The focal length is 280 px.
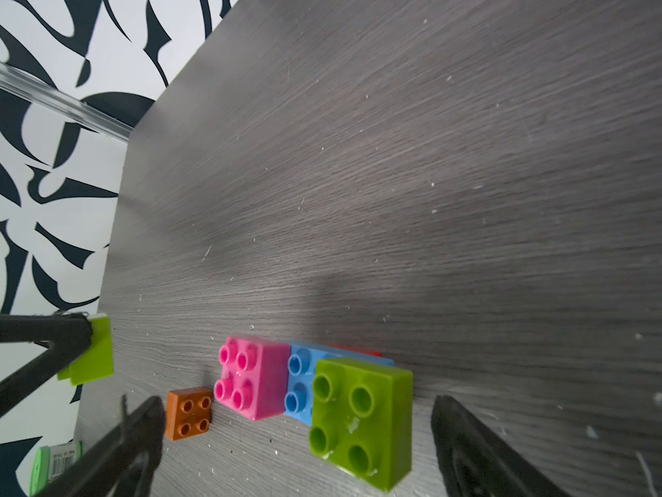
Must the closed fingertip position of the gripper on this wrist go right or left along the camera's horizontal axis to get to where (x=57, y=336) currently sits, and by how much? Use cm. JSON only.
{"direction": "left", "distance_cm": 12.8}

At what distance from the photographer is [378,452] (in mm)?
88

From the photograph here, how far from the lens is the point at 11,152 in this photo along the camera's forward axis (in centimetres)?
51.2

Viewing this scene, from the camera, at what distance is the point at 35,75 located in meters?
0.521

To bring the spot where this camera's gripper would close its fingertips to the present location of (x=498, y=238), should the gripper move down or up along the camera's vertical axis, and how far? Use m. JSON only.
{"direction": "up", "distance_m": 0.055}

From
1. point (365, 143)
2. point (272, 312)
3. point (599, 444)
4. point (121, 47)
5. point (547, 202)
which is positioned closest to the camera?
point (599, 444)

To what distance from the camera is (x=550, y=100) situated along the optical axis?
130 mm

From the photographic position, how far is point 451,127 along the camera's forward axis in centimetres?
15.5

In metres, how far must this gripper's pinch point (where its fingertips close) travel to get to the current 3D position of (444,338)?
0.075

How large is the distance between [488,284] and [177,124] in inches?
19.96

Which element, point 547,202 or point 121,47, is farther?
point 121,47

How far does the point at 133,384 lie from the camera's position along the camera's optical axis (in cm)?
36.9

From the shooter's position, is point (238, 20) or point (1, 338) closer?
point (1, 338)

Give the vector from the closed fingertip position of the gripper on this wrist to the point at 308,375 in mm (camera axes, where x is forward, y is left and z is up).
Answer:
(27, 3, -1)

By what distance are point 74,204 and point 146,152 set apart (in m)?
0.237

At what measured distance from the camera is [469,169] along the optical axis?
0.145 meters

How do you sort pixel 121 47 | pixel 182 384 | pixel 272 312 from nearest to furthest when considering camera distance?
pixel 272 312, pixel 182 384, pixel 121 47

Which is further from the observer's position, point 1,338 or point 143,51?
point 143,51

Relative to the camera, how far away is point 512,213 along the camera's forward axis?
13.0 cm

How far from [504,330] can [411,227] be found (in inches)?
2.45

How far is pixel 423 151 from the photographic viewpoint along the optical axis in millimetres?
162

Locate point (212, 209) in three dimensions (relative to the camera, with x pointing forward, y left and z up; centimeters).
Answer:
(31.5, 14.0, 4.2)

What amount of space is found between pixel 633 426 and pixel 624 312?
3.4 centimetres

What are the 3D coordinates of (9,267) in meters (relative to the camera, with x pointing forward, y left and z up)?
(0.496, 0.639, -0.035)

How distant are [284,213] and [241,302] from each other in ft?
0.280

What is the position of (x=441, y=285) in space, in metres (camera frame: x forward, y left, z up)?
(0.143, -0.054, -0.017)

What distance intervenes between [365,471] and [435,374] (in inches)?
2.47
